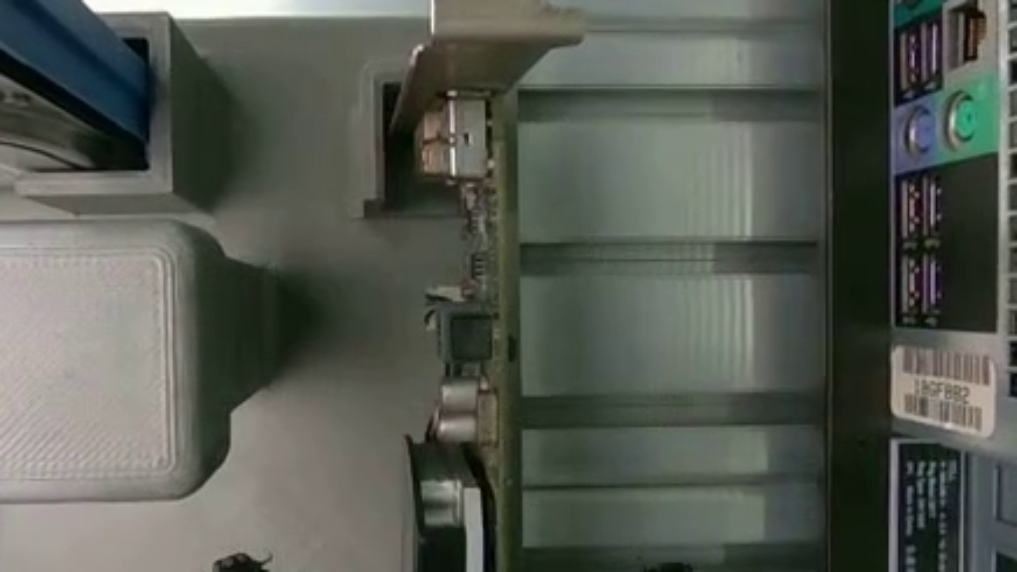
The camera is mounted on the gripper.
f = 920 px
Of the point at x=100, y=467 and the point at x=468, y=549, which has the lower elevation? point at x=468, y=549
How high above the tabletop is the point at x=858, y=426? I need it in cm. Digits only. 1.6
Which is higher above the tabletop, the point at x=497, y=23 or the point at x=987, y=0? point at x=497, y=23
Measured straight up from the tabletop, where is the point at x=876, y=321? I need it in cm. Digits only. 1.7
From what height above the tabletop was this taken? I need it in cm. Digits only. 23.5
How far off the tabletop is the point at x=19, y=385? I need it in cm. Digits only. 14.3
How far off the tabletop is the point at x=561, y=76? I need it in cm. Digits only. 0.0
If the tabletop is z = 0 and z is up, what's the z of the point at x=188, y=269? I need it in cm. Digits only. 14.2
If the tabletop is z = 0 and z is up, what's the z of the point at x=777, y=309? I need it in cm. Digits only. 0.0
